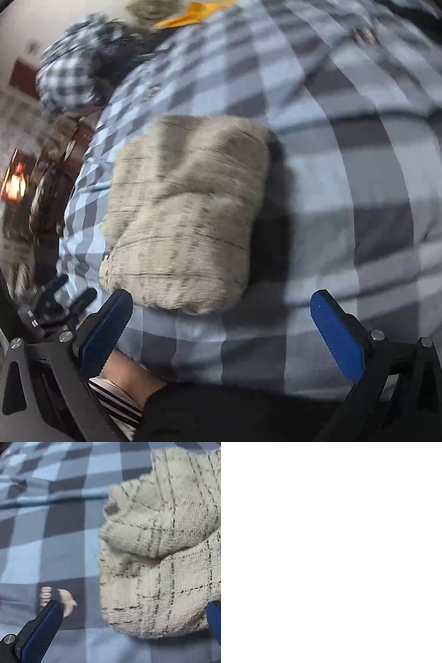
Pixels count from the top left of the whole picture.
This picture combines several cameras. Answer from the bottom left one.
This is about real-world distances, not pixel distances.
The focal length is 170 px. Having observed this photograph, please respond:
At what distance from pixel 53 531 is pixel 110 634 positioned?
192mm

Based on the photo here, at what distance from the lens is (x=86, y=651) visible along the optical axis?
0.631ft

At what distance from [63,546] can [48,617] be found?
189mm

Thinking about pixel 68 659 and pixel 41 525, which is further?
pixel 41 525

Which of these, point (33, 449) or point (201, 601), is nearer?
point (201, 601)

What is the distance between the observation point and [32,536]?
293 mm

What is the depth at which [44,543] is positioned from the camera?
28.0 cm

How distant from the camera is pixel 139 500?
18.2cm

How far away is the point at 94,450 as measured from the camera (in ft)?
1.358

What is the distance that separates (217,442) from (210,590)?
534 millimetres

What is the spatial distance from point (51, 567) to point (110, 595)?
134 millimetres

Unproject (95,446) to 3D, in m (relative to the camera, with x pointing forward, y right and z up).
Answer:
(0.428, -0.054, 0.303)

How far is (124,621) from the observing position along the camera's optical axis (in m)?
0.147

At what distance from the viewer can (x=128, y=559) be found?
17.7 centimetres

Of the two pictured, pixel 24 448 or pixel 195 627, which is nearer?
pixel 195 627

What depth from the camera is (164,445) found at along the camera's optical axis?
0.390 m

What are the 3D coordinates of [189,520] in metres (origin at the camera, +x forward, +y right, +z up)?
(0.147, 0.073, 0.030)
